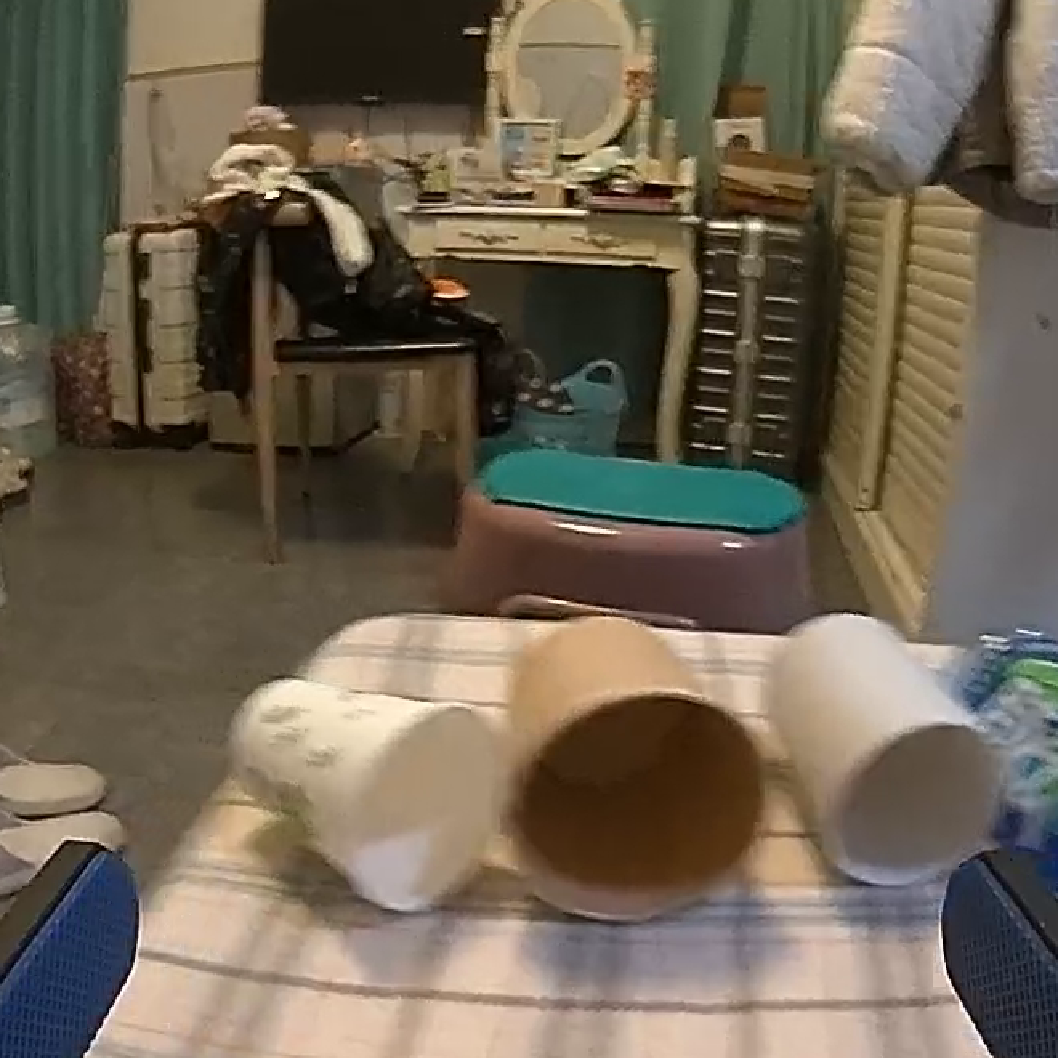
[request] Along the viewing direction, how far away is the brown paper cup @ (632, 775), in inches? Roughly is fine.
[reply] 15 in
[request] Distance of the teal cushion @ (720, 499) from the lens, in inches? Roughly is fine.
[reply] 36 in
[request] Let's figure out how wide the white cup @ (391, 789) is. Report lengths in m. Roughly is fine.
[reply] 0.06 m
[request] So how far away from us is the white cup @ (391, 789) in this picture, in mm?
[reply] 302 mm
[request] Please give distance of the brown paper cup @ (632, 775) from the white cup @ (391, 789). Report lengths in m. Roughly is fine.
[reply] 0.11 m
